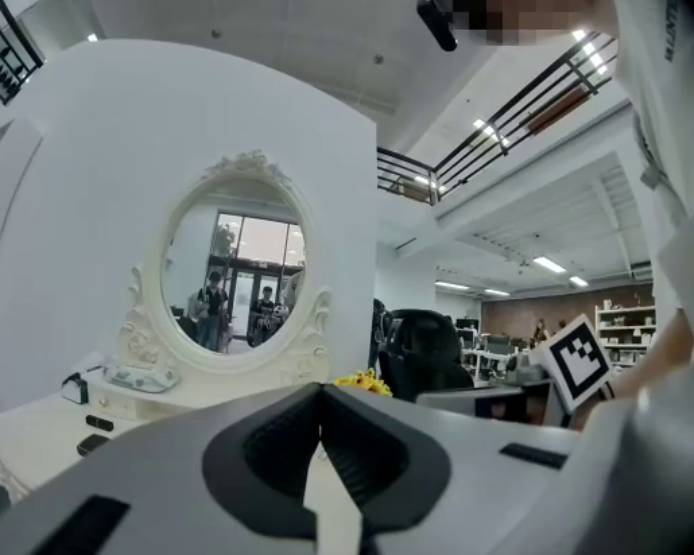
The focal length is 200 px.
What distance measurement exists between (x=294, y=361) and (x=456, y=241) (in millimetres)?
3421

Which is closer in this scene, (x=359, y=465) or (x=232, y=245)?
(x=359, y=465)

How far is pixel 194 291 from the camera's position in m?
0.519

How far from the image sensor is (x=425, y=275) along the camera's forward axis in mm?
4297

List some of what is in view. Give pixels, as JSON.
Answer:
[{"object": "mirror", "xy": [237, 280]}, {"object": "table", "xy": [31, 437]}, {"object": "dark compact", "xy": [93, 446]}]

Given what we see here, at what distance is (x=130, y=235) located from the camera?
409 mm

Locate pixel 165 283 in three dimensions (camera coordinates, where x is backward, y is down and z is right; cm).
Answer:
(-47.6, 1.3, -55.1)

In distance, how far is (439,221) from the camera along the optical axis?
3005 millimetres

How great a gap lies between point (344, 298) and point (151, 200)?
0.715m

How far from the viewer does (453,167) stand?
3142 millimetres

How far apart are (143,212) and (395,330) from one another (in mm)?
919

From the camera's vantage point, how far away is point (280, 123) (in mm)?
683

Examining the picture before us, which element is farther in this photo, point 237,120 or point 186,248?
point 237,120

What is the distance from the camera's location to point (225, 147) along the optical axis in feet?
1.887

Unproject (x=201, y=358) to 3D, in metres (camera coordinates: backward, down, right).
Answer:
(-0.445, 0.224, -0.393)

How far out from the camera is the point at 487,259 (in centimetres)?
385.6

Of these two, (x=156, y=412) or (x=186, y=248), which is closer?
(x=156, y=412)

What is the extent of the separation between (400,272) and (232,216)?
371.5cm
